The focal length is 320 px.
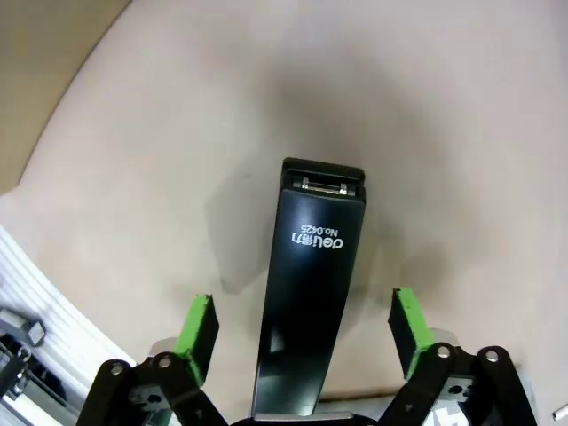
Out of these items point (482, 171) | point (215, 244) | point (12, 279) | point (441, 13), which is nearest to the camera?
point (441, 13)

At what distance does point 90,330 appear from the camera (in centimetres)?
40.2

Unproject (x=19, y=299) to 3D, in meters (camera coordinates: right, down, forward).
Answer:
(-0.446, 0.133, 0.401)

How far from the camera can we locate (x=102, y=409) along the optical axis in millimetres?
73

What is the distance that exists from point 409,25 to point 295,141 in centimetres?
6.4

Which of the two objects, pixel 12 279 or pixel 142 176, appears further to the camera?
pixel 12 279

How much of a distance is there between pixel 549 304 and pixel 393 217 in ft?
0.415

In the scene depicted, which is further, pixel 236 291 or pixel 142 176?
pixel 236 291

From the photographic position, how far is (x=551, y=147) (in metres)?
0.108

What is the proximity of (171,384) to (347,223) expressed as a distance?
0.075 meters

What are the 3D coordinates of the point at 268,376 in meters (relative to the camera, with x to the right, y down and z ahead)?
(-0.006, 0.063, 0.121)

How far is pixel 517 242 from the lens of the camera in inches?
5.09

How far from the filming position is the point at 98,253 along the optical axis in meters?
0.157

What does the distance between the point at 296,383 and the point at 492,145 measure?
12.8 centimetres

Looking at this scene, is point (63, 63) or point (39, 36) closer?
point (39, 36)

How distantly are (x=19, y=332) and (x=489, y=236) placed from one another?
2.050 ft

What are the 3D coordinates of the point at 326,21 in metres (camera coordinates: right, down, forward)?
(0.016, -0.073, 0.102)

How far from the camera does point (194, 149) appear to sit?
0.128 metres

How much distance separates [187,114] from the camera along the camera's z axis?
4.81 inches

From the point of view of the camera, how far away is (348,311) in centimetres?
15.5

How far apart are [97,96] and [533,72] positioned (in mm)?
191

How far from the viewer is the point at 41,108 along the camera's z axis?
11.1cm

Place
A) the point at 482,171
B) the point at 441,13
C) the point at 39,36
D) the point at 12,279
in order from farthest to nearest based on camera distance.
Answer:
the point at 12,279, the point at 482,171, the point at 441,13, the point at 39,36
